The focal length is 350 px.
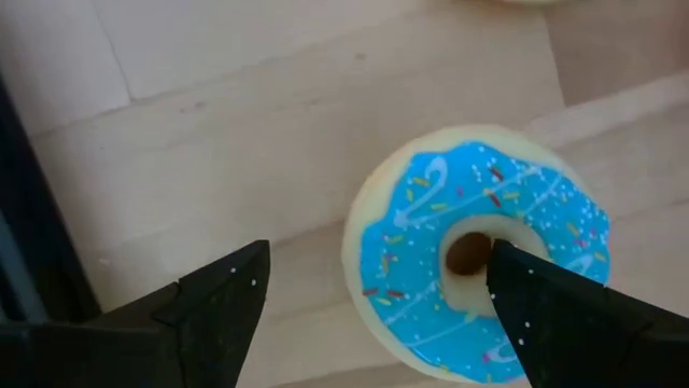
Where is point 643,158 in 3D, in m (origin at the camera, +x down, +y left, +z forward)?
(-0.014, -0.106, 0.124)

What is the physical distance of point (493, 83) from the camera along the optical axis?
12.0 centimetres

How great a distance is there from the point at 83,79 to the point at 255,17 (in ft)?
0.206

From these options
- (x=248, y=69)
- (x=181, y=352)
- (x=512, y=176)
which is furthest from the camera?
(x=248, y=69)

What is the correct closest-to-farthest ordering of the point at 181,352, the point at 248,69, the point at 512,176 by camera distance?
the point at 181,352 < the point at 512,176 < the point at 248,69

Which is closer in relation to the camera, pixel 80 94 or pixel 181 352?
pixel 181 352

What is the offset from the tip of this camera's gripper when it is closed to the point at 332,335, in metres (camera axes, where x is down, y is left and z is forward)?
(0.032, 0.016, 0.021)

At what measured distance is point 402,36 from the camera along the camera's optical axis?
4.64 inches

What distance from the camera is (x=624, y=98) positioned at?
12.1cm

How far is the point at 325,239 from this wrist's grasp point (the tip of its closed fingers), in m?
0.025

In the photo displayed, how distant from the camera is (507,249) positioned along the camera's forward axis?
9.7 cm

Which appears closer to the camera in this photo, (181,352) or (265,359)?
(181,352)

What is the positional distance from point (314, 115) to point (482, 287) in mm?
78

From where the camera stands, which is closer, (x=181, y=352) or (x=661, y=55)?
(x=181, y=352)

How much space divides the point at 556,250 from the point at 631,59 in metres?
0.078

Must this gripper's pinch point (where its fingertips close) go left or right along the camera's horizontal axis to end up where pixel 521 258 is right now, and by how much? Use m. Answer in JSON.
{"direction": "right", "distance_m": 0.035}

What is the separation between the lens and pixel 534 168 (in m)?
0.094

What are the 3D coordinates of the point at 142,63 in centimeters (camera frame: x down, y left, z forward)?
(-4.6, 7.0, 11.8)

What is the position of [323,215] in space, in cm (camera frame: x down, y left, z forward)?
(0.6, 0.9, 12.5)

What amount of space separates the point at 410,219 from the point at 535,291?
3.5cm

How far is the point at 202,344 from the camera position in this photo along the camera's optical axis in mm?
68

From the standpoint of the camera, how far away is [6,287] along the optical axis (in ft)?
0.368

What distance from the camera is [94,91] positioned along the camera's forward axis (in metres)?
0.119

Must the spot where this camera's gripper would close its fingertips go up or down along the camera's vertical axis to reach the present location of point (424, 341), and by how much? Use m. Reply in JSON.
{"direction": "down", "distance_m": 0.023}

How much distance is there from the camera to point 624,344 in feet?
0.193

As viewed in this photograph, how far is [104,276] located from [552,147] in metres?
0.169

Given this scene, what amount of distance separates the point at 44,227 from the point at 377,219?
11.7 centimetres
